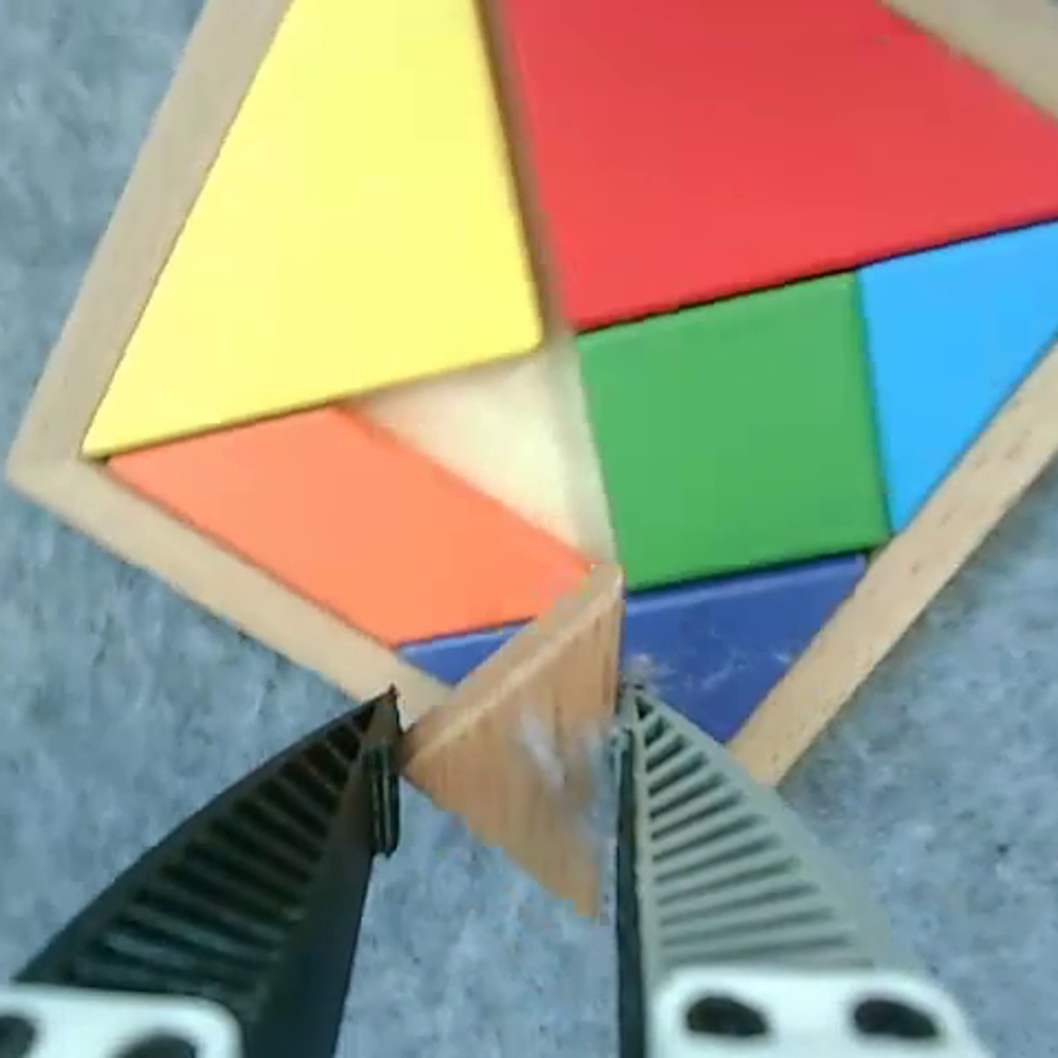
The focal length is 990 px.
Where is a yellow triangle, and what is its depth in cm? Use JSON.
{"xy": [347, 258], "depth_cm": 13.1}
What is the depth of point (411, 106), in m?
0.123
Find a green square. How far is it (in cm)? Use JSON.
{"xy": [728, 406], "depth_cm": 13.0}
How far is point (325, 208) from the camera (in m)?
0.129
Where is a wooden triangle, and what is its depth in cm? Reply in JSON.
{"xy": [503, 754], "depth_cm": 12.3}
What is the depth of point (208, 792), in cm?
17.5
